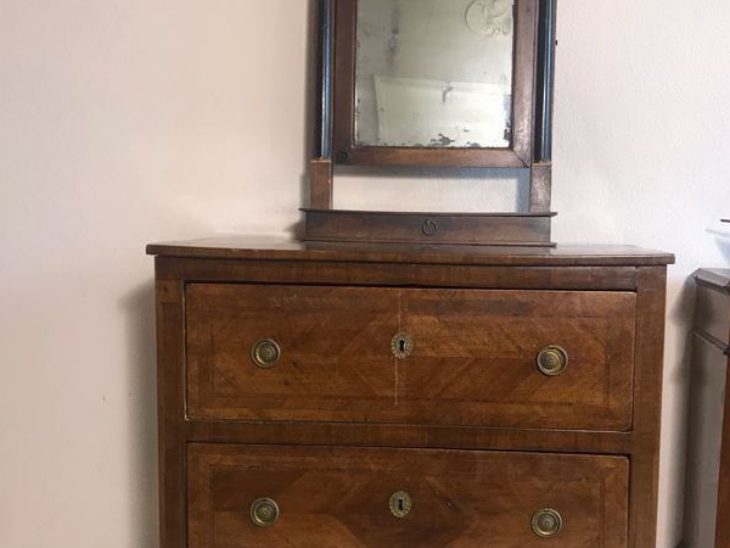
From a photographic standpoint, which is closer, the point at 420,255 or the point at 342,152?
the point at 420,255

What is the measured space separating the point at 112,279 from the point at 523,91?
113 cm

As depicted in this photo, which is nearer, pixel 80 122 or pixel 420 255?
pixel 420 255

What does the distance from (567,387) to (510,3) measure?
93 cm

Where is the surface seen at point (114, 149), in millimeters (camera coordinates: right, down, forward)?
(-622, -310, 2120)

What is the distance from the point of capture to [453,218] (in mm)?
1911

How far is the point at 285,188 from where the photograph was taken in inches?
81.5

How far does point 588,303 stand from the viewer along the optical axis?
1.51m

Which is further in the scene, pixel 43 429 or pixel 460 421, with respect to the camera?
pixel 43 429

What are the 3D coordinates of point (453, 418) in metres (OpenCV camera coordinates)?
(0.17, 0.28, 1.56)

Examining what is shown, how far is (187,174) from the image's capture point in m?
2.10

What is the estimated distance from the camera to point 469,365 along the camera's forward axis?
60.7 inches

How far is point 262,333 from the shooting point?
159cm

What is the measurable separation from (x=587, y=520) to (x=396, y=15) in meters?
1.21

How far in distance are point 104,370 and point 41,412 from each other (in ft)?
0.67

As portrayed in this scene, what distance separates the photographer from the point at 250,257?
1573 millimetres

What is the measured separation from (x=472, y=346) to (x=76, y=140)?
3.92 ft

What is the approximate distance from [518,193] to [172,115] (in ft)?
2.89

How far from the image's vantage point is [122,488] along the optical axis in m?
2.19

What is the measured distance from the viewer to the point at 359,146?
1.98 metres

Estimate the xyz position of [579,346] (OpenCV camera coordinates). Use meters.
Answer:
(0.40, 0.14, 1.51)
